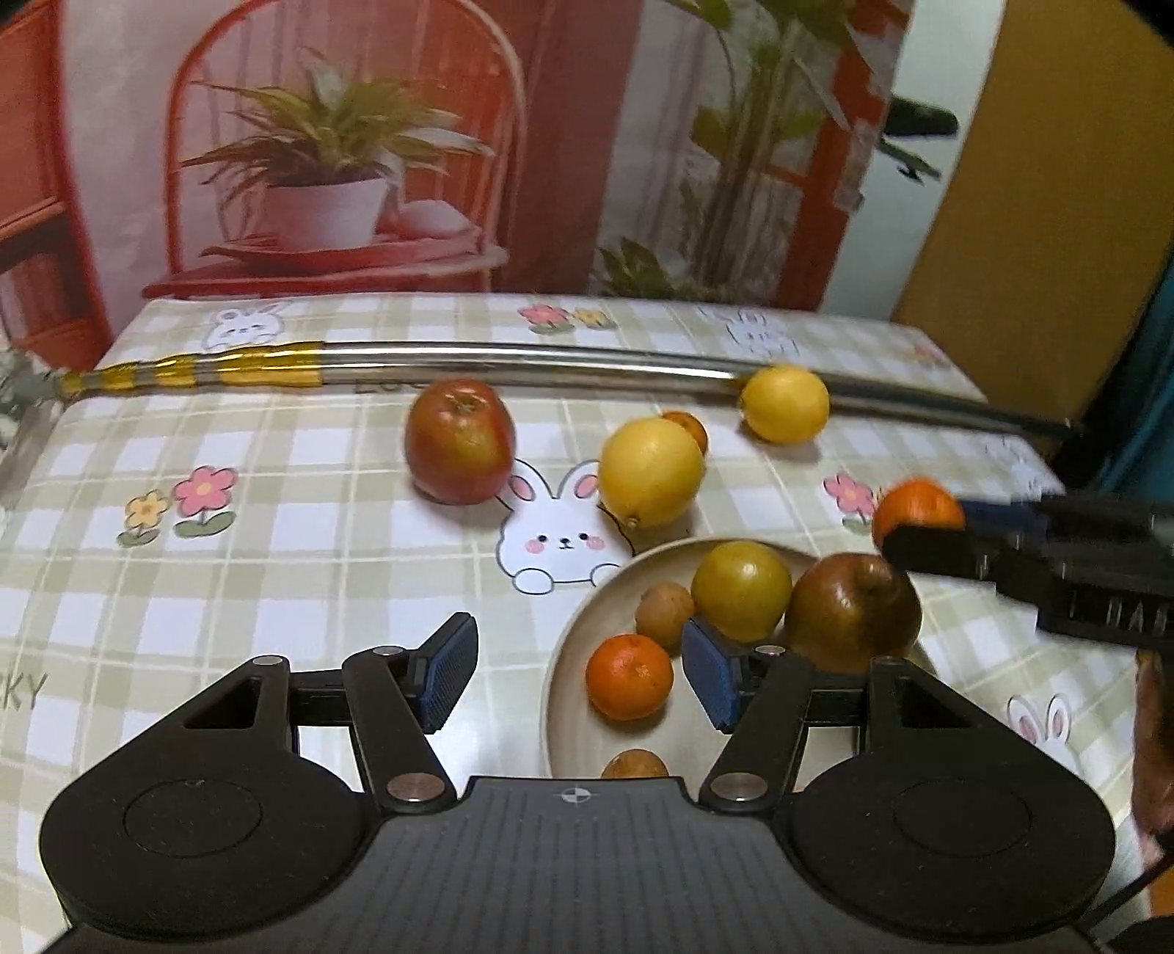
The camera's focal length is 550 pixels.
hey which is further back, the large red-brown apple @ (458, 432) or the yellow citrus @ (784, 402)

the yellow citrus

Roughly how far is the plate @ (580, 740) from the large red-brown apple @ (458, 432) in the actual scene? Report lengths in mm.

149mm

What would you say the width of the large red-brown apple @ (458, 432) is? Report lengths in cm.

5.6cm

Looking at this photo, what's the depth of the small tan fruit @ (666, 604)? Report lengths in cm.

23.4cm

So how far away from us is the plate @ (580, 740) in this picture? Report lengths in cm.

20.5cm

